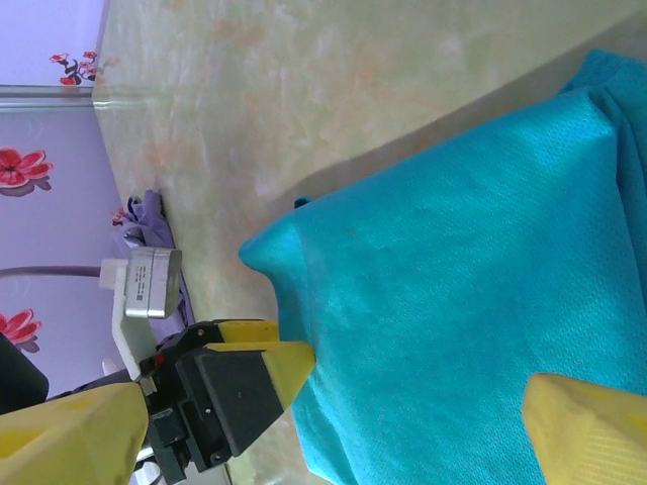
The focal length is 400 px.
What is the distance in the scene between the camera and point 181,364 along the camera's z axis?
20.8 centimetres

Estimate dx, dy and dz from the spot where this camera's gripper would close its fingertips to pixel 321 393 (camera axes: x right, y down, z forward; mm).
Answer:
(-4, 55, 147)

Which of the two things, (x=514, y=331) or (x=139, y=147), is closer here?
(x=514, y=331)

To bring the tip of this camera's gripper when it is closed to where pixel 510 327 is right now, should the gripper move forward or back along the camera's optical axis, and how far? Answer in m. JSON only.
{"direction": "forward", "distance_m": 0.055}

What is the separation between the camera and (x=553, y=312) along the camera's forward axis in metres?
0.134

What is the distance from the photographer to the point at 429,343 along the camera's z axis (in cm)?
17.5

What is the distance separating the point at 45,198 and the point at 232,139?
54.9 centimetres

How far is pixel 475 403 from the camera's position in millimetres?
158

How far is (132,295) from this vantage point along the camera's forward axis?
0.738 feet

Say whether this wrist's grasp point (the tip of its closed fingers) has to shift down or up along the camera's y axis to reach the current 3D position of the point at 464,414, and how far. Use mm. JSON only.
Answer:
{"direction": "down", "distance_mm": 35}

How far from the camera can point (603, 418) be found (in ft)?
0.224

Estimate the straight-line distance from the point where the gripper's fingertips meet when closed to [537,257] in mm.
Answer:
88

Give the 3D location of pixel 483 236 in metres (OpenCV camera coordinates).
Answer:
(0.060, -0.002, 0.149)

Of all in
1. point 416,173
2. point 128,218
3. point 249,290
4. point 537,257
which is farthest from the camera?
point 128,218

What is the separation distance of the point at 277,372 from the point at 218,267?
0.208m

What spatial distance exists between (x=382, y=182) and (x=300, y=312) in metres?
0.101

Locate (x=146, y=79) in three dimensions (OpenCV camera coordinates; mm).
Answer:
(-204, -186, 442)

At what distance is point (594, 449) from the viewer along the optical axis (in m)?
0.070

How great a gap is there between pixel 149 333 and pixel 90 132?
2.153 feet

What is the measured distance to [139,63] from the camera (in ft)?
1.470

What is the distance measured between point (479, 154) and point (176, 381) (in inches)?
7.61

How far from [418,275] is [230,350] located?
0.367 ft

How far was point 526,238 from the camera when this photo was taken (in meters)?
0.137

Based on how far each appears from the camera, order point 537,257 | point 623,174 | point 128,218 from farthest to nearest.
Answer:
1. point 128,218
2. point 537,257
3. point 623,174

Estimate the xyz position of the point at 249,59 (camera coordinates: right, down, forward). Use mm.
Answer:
(-53, -128, 271)

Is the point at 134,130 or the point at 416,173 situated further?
the point at 134,130
